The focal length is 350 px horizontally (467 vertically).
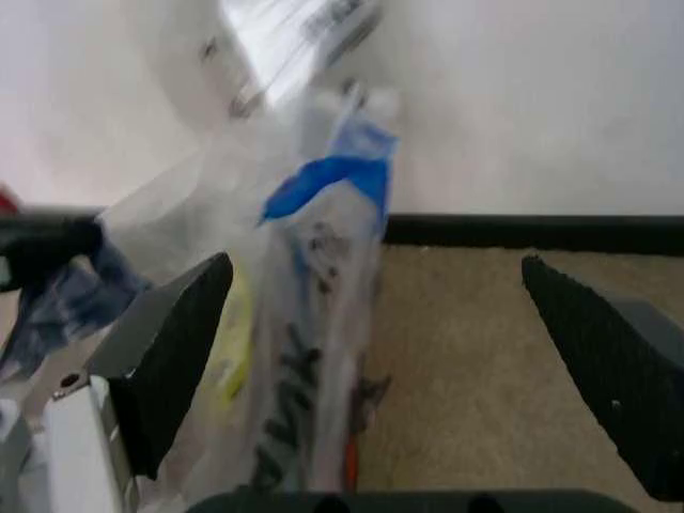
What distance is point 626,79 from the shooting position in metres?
0.336

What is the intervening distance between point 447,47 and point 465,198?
171mm

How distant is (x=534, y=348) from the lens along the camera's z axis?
0.443m

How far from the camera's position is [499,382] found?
435 millimetres

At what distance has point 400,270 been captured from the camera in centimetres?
54.2

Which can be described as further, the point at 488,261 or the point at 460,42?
the point at 488,261

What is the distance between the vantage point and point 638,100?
347 millimetres

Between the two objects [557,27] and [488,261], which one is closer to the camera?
[557,27]

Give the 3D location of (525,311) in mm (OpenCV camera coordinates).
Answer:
(254, 50, 467)

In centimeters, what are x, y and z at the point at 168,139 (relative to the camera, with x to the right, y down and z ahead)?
(-27.5, -14.9, 55.7)

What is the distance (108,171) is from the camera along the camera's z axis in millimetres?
655

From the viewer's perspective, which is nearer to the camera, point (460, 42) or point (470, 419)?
point (460, 42)

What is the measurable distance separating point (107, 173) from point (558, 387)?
2.591ft

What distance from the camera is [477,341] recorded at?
0.464 metres

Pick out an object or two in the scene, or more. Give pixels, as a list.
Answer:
- bag (321, 258)

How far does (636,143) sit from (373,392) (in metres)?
0.374

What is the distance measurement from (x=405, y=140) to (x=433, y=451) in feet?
0.956

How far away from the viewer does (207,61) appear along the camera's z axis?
1.161 feet
